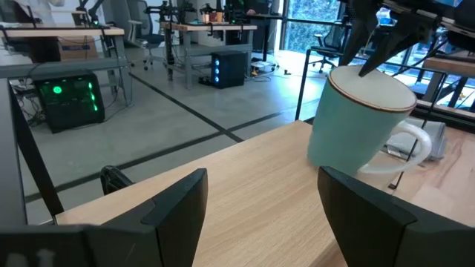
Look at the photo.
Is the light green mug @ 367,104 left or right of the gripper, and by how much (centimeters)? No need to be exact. 12 cm to the right.
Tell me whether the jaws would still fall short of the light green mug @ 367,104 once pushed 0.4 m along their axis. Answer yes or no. No.
